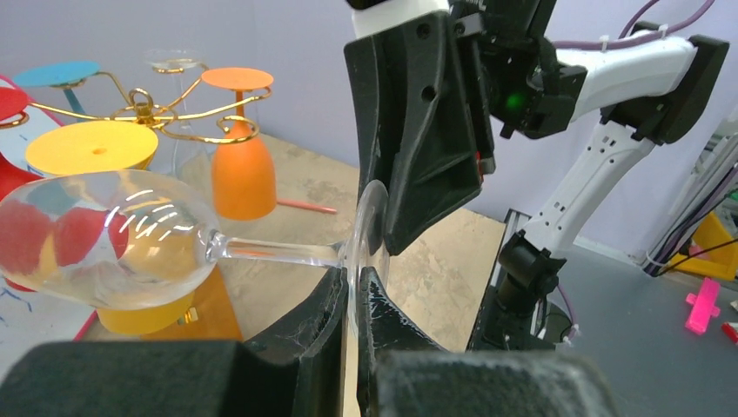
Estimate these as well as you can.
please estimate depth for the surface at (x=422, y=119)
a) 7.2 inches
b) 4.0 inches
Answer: a
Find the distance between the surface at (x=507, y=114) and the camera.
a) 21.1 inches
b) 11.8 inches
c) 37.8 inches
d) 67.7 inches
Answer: b
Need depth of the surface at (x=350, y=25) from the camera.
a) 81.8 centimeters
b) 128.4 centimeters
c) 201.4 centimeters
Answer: a
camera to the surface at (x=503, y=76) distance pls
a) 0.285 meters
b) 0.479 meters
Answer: a
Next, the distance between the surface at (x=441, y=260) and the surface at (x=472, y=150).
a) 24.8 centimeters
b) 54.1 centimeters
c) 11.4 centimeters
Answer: b
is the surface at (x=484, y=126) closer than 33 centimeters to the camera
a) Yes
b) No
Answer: a
